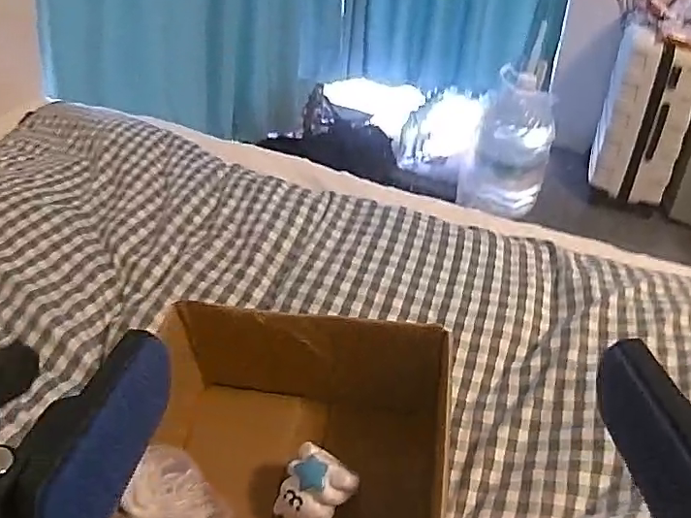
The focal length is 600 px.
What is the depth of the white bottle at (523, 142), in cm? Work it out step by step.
True span ≈ 23.7 cm
Endpoints: (478, 127), (550, 151)
Span in pixels = √((550 - 478)² + (151 - 127)²) = 76 px
Depth = focal length · true span / span in pixels = 600 · 23.7 / 76 = 187.1 cm
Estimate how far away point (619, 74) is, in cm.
192.0
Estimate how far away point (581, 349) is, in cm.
50.5
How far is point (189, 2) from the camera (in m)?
1.476
